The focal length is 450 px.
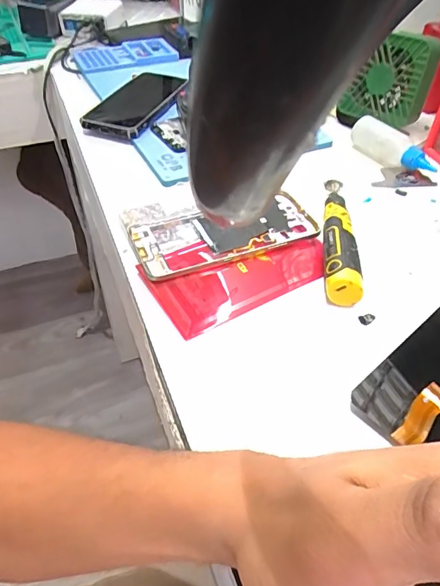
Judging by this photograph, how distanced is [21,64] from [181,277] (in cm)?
51.3

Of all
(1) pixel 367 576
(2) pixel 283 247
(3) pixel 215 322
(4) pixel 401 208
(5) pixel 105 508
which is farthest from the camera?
(4) pixel 401 208

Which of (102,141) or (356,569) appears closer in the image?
(356,569)

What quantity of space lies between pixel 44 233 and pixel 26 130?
0.712 metres

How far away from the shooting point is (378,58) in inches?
19.55

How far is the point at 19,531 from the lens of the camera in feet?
0.757

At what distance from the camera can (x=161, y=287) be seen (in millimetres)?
367

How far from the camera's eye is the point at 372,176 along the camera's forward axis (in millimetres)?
503

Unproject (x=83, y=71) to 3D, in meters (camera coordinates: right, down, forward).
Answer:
(-0.201, -0.326, 0.662)

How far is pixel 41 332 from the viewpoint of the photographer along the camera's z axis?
4.325ft

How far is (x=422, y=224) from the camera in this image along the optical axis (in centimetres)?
43.6

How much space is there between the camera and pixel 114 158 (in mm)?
557

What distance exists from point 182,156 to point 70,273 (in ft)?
3.581

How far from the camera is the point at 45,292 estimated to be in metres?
1.448

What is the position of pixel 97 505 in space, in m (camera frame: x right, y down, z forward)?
(-0.058, 0.100, 0.212)

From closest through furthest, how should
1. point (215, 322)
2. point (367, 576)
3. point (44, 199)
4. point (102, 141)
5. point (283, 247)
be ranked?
point (367, 576)
point (215, 322)
point (283, 247)
point (102, 141)
point (44, 199)

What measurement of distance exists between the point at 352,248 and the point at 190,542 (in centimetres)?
26.2

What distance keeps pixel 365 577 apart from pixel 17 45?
84.1 cm

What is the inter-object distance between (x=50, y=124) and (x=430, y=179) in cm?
58.7

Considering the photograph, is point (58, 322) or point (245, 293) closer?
point (245, 293)

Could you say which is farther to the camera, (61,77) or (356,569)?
(61,77)

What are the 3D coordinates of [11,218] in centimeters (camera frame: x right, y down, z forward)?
(-62.5, -22.4, 134.7)

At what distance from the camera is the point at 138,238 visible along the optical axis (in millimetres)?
408
